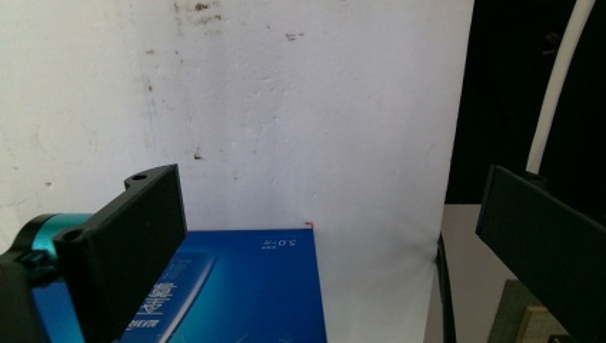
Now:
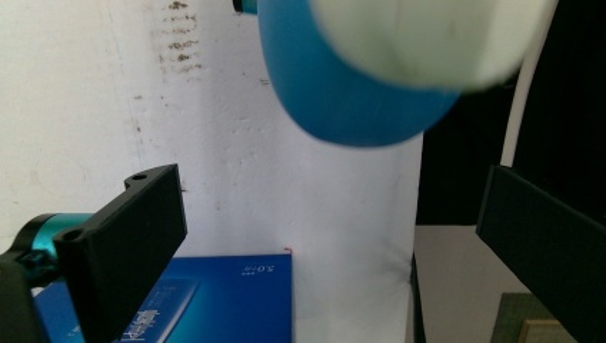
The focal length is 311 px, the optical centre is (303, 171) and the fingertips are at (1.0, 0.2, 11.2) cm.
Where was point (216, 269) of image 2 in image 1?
[234, 243]
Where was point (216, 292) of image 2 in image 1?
[235, 266]
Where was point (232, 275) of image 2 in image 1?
[251, 249]
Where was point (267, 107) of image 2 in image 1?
[293, 66]
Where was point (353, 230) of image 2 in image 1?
[380, 205]
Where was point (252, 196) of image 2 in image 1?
[273, 165]
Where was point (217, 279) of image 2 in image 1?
[236, 253]
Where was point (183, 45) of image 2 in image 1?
out of view
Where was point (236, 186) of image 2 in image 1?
[256, 154]
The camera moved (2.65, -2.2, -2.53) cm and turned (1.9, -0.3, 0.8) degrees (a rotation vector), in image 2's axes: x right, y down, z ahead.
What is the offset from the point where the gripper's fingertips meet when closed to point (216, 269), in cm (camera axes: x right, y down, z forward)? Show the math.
Match in image 1: (234, 243)
Lens distortion: small
Corrected for the turn = (234, 243) rotated by (-1.9, 0.3, -0.8) degrees = (236, 255)
Shift in x = 236 - 216 = 20 px
Pixels from centre = 236 - 303 = -67 px
Depth = (focal length · move right - pixels from centre · move ahead) / shift = (311 · 2.65 - (-67) · (-2.53)) / 20 = (824.15 - 169.51) / 20 = 654.64 / 20 = 32.7 cm
Right of the camera = (x - centre x) · depth / focal length = (216 - 303) · 32.7 / 311 = -9.1 cm
Down from the camera = (y - centre y) · depth / focal length = (269 - 171) · 32.7 / 311 = 10.3 cm
From the fingertips = (right, down, depth) - fingertips = (-9.1, 10.3, 32.7) - (1.0, 0.2, 11.2) = (-10.1, 10.1, 21.5) cm
Between the fingers? no
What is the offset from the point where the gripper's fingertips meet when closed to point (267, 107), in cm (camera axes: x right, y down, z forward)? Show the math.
Match in image 1: (293, 66)
Lens distortion: small
Corrected for the turn = (293, 66) rotated by (-1.9, 0.3, -0.8) degrees = (293, 78)
Shift in y = 78 - 107 = -29 px
Pixels from centre = 78 - 171 = -93 px
Depth = (focal length · move down - pixels from centre · move ahead) / shift = (311 · (-2.2) - (-93) · (-2.53)) / (-29) = (-684.2 - 235.29) / (-29) = -919.49 / (-29) = 31.7 cm
Right of the camera = (x - centre x) · depth / focal length = (267 - 303) · 31.7 / 311 = -3.7 cm
Down from the camera = (y - centre y) · depth / focal length = (107 - 171) · 31.7 / 311 = -6.5 cm
From the fingertips = (right, down, depth) - fingertips = (-3.7, -6.5, 31.7) - (1.0, 0.2, 11.2) = (-4.7, -6.7, 20.5) cm
Between the fingers? no
